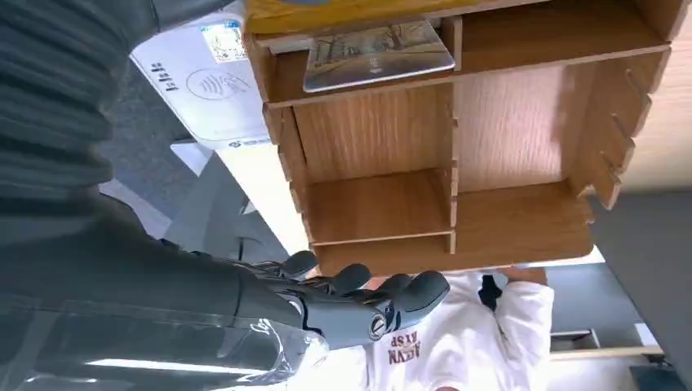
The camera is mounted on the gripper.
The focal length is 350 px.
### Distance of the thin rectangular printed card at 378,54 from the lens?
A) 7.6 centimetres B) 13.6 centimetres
B

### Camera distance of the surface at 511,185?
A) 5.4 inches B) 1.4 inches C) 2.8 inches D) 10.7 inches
D

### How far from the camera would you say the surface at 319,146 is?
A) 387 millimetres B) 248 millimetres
B

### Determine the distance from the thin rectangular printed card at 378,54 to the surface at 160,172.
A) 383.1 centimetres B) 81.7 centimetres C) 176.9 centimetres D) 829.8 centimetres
C

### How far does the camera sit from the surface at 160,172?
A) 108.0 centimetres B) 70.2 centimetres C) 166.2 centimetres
C

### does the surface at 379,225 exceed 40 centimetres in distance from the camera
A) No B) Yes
A

